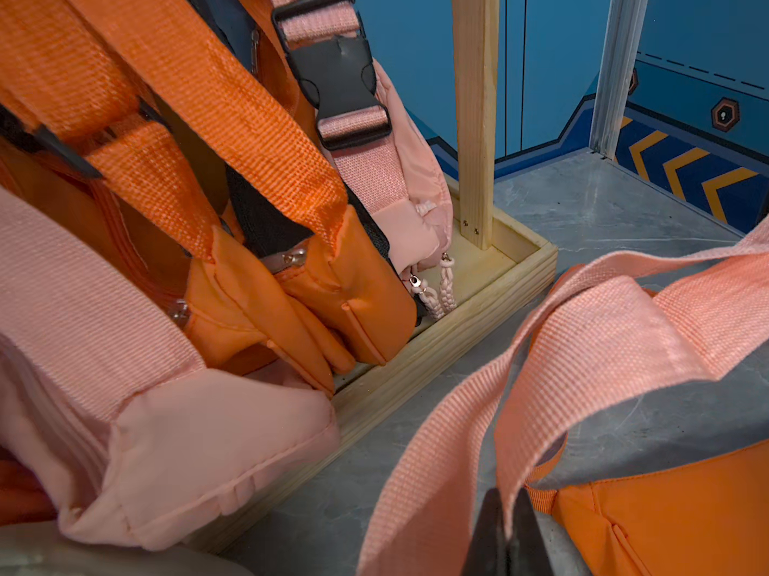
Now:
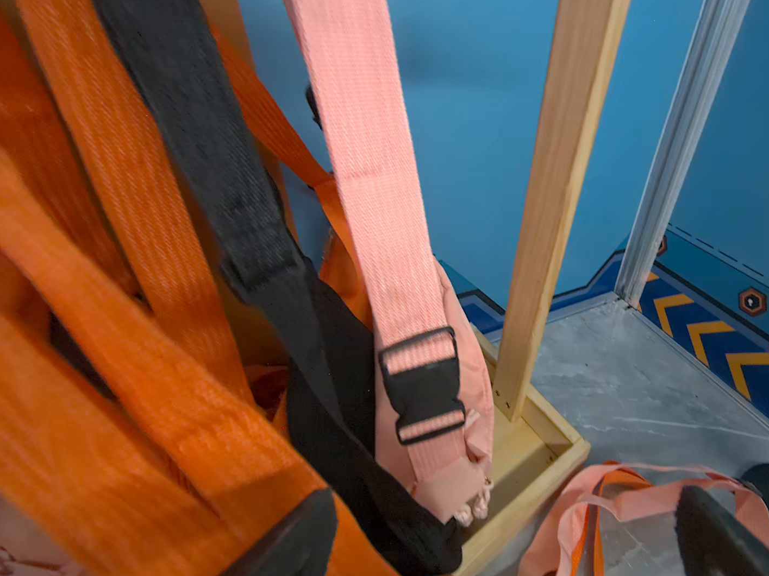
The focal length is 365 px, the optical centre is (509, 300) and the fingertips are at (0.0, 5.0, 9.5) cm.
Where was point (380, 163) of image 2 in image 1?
out of view
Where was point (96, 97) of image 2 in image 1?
out of view
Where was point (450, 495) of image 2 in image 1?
[399, 242]
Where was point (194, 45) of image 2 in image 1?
out of view
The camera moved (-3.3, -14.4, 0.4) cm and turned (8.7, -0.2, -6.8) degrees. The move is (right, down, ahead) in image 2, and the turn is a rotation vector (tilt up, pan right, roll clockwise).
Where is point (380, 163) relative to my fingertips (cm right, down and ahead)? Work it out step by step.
Match in image 1: out of view, so can't triangulate
Depth ≈ 16.6 cm
Right of the camera ≈ -5.9 cm
Down from the camera ≈ -5.8 cm
Offset = (right, down, depth) - fingertips = (-5.9, -5.8, 16.6) - (0.0, 5.0, 9.5) = (-5.9, -10.8, 7.1) cm
Is that point where the fingertips would close? no
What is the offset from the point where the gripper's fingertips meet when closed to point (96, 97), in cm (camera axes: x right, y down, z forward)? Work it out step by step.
Match in image 1: out of view, so can't triangulate
Depth ≈ 12.2 cm
Right of the camera ≈ -13.8 cm
Down from the camera ≈ -6.4 cm
Offset = (right, down, depth) - fingertips = (-13.8, -6.4, 12.2) - (0.0, 5.0, 9.5) = (-13.8, -11.4, 2.7) cm
Is that point where the fingertips would close? no
